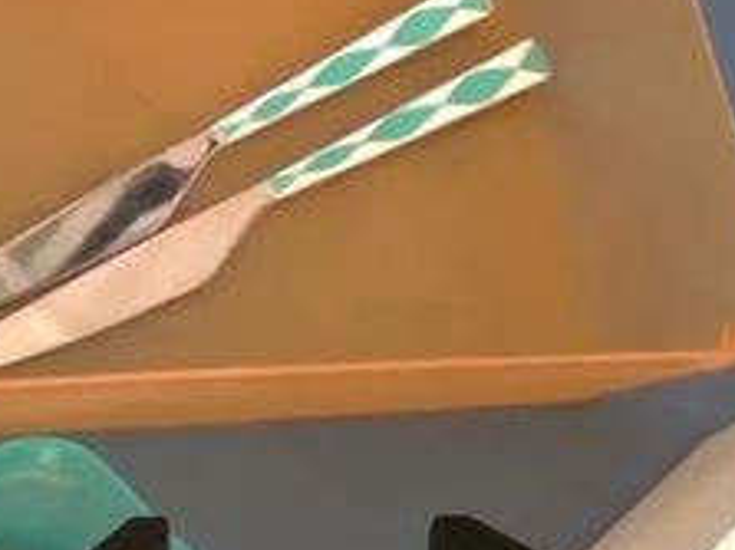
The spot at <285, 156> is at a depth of 334 mm.
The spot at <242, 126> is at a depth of 328 mm.
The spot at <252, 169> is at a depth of 328 mm.
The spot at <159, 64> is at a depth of 330 mm.
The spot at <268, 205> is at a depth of 325 mm.
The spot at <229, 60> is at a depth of 342 mm.
